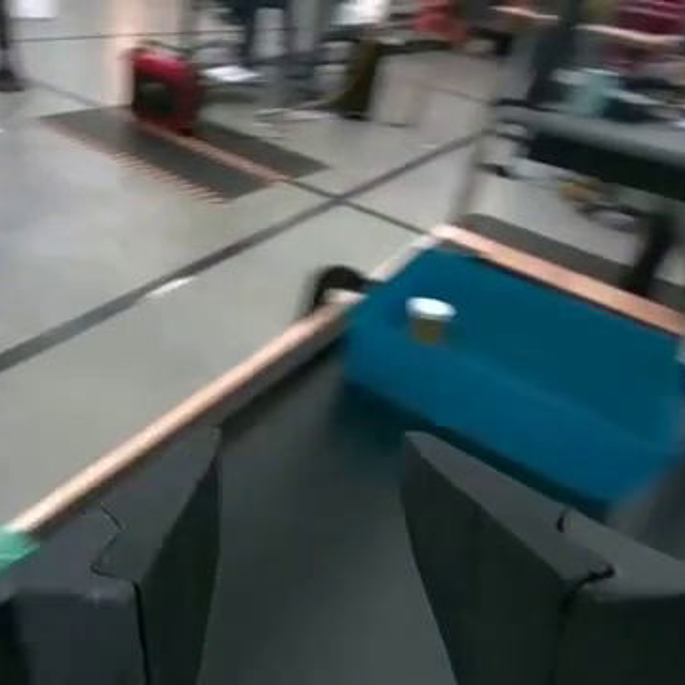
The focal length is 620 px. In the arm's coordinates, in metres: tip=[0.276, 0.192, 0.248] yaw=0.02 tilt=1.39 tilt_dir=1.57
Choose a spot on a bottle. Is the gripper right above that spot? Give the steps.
Bottle: at (429, 320)
Where the gripper would land: below the image
Gap right in the image ≈ 0.158 m
Gap up in the image ≈ 0.390 m
Image right, in the arm's axes = (cos(yaw), sin(yaw)) = (cos(0.02), sin(0.02)) = (1.000, 0.020)
Image up, in the arm's axes = (-sin(yaw), cos(yaw)) = (-0.020, 1.000)
Move = gap right × image right + gap up × image up = 0.158 × (1.000, 0.020) + 0.390 × (-0.020, 1.000) = (0.150, 0.393) m
New position = tip + move = (0.276, 0.192) + (0.150, 0.393) = (0.426, 0.585) m
Length of the move = √(0.150² + 0.393²) = 0.421 m
Lined up (within 0.02 m)? 0.421 ≥ 0.02, so no
